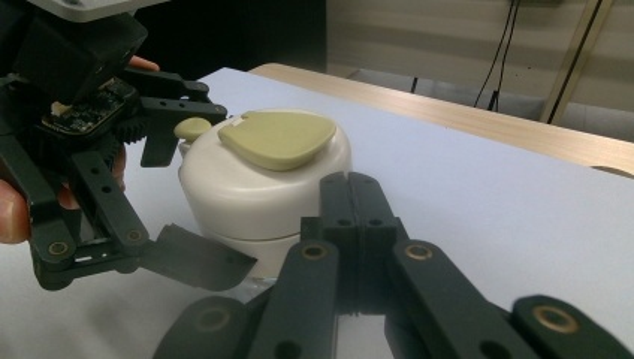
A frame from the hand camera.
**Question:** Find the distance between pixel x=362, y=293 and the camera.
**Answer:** about 77 millimeters

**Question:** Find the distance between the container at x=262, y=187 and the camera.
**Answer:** about 125 millimeters

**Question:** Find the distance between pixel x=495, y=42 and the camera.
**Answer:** about 1229 millimeters

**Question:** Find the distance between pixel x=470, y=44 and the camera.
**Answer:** about 1279 millimeters

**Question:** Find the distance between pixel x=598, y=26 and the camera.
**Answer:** about 1051 millimeters

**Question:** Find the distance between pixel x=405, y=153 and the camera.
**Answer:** about 328 millimeters

